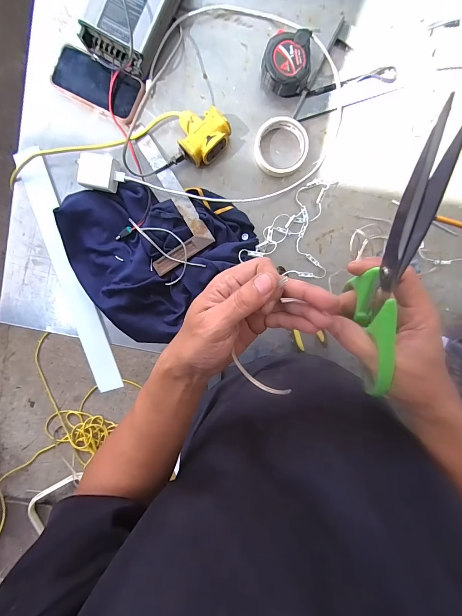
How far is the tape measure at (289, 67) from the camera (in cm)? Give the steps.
Opposite edges: (286, 31), (286, 97)
True size across the line of sight ≈ 11.1 cm
Apparent size = 97 - 31 = 66 px
Focal length ≈ 300 px
Depth = focal length · true size / apparent size = 300 · 11.1 / 66 = 50.5 cm
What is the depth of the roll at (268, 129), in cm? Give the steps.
Opposite edges: (281, 116), (281, 177)
True size across the line of sight ≈ 10.6 cm
Apparent size = 177 - 116 = 61 px
Depth = focal length · true size / apparent size = 300 · 10.6 / 61 = 52.1 cm
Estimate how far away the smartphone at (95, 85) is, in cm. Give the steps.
Opposite edges: (56, 64), (138, 104)
True size across the line of sight ≈ 15.5 cm
Apparent size = √((138 - 56)² + (104 - 64)²) = 91 px
Depth = focal length · true size / apparent size = 300 · 15.5 / 91 = 51.1 cm
